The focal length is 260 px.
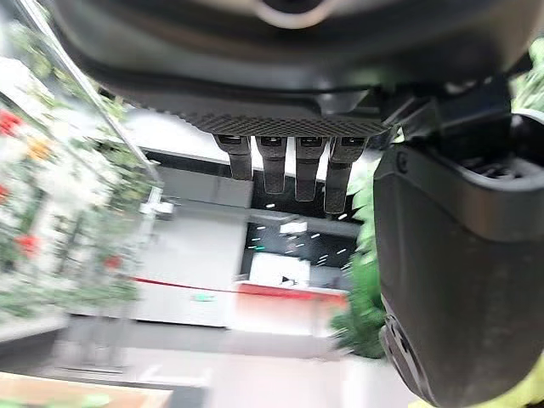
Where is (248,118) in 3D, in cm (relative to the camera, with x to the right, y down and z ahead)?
(-1.0, -2.6, 7.2)

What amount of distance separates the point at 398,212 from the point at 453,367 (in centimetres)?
4.7

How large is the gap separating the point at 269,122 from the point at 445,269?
2.44 inches

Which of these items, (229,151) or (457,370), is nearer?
(457,370)

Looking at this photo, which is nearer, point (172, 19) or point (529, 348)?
point (172, 19)

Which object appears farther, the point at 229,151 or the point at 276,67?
the point at 229,151

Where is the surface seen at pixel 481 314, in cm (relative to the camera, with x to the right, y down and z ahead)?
(4.9, 2.6, 6.5)

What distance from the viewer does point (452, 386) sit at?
78mm

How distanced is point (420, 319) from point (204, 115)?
0.281ft

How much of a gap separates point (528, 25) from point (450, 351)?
0.08m

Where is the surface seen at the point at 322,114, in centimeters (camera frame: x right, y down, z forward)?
(0.9, -2.4, 6.2)

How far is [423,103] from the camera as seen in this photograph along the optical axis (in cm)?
5.9

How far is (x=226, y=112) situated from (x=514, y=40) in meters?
0.06

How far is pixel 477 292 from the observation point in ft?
0.21

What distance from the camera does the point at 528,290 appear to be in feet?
0.20

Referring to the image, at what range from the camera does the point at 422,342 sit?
0.08m

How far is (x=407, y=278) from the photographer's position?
0.08 metres

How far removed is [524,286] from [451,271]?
16 mm

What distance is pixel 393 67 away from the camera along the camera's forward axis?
0.168 feet

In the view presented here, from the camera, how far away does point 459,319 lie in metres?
0.07

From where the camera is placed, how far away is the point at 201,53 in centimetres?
4.9

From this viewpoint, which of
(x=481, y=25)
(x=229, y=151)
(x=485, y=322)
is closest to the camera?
(x=481, y=25)

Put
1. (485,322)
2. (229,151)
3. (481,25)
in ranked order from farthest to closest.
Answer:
1. (229,151)
2. (485,322)
3. (481,25)
